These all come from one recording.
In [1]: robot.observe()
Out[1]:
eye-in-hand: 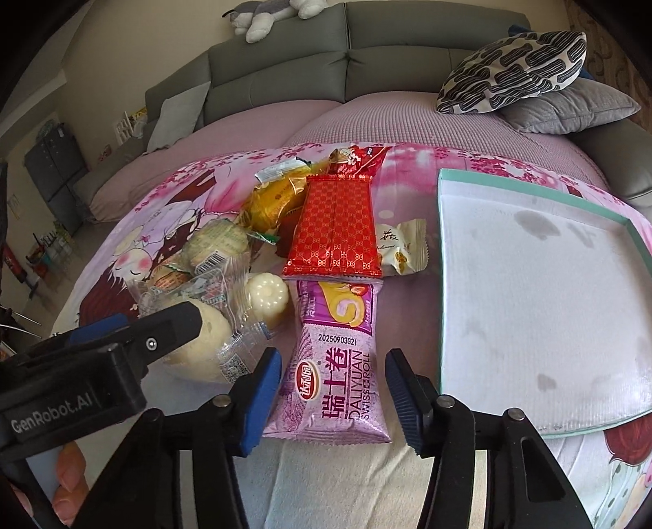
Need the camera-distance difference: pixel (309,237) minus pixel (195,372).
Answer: 4.0 centimetres
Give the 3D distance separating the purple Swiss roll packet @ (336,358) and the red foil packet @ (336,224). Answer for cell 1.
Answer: 9.6 centimetres
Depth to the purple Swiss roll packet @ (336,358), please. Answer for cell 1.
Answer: 11.6 centimetres
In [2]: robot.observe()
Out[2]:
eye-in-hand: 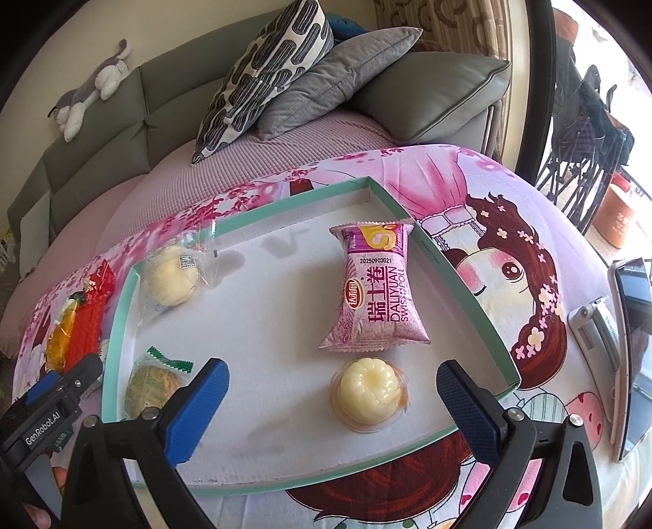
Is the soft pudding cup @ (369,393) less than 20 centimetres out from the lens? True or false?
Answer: True
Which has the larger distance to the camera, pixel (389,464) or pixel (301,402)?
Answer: Pixel (301,402)
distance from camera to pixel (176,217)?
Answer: 32.2 centimetres
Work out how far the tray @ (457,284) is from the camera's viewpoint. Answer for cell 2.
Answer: 15.3 centimetres
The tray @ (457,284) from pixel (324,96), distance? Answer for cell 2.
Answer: 44.5 centimetres
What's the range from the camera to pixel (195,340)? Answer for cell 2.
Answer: 18.6 centimetres
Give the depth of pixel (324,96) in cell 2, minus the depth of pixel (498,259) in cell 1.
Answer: 21.3 centimetres
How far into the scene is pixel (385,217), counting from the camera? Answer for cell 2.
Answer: 23.0 centimetres
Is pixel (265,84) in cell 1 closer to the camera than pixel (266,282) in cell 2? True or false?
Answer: False
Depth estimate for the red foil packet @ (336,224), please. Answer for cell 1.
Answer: 17.2 centimetres
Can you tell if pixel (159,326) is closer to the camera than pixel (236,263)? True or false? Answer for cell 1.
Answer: True
